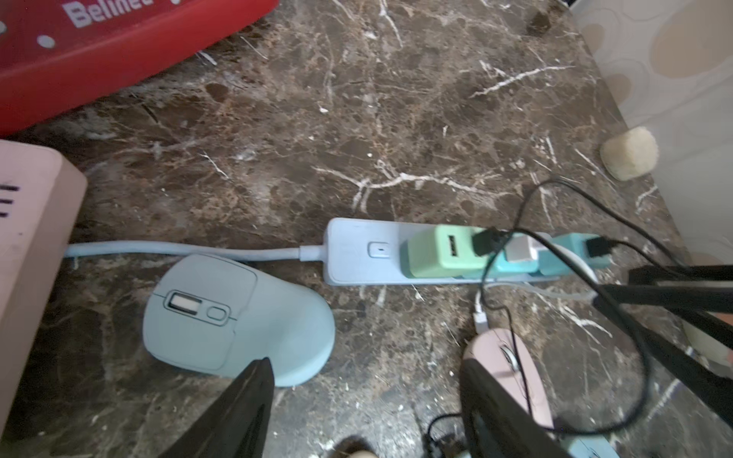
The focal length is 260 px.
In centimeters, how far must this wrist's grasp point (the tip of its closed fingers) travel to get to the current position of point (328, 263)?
8.7

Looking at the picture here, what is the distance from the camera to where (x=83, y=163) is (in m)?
0.164

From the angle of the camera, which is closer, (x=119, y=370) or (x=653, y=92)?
(x=119, y=370)

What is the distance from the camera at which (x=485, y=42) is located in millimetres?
360

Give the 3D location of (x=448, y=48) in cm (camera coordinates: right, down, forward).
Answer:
(10.9, -21.6, 32.7)

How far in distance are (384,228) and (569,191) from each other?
0.296 meters

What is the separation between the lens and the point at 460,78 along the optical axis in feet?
1.048

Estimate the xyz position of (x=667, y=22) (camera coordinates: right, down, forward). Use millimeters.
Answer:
(514, -326, 431)

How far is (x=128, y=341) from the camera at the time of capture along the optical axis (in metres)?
0.149

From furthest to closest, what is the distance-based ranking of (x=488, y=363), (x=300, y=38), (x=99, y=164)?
(x=300, y=38)
(x=488, y=363)
(x=99, y=164)

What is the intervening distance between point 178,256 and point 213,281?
4.4 centimetres

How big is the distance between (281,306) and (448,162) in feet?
0.708

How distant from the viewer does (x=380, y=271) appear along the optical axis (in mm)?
184

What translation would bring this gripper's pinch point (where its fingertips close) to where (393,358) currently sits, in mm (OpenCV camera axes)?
(24, 44, 104)

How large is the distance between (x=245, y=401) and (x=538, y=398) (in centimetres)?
21.7

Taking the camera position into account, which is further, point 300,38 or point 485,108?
point 485,108

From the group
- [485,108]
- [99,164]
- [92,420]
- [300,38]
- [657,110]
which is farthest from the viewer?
[657,110]

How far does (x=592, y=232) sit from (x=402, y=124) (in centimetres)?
28.5

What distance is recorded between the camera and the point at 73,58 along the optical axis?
14.3cm

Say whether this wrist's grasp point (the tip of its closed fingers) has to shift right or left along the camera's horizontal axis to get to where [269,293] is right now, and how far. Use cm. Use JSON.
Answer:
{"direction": "left", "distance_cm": 5.5}

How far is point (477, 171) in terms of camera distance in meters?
0.286

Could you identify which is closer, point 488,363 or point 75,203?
point 75,203

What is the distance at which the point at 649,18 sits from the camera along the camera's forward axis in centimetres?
44.7

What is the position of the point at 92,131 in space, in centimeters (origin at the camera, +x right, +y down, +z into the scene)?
(-18.0, -6.1, 17.0)

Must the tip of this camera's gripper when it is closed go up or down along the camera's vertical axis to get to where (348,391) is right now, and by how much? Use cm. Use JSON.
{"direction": "down", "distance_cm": 5.8}

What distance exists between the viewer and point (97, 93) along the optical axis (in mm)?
161

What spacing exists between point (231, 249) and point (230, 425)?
13.1 centimetres
